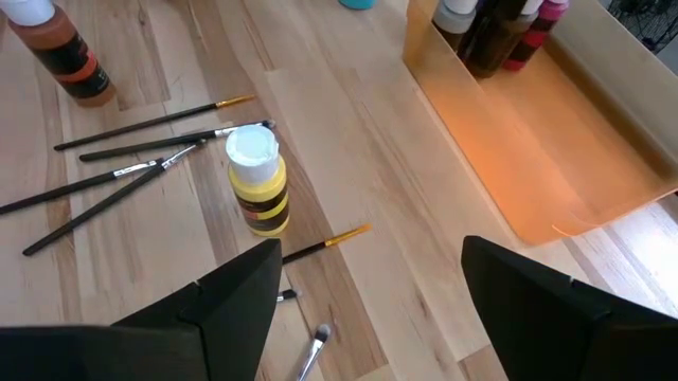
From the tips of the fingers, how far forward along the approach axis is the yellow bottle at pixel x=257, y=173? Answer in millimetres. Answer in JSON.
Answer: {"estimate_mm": 79}
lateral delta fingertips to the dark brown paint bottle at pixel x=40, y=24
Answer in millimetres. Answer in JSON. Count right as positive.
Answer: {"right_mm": -219}
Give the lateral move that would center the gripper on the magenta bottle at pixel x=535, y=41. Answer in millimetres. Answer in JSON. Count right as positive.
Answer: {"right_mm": 179}
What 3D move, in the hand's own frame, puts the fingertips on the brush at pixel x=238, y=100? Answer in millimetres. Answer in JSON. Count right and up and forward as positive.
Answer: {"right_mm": -110, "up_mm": 23, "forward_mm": 229}
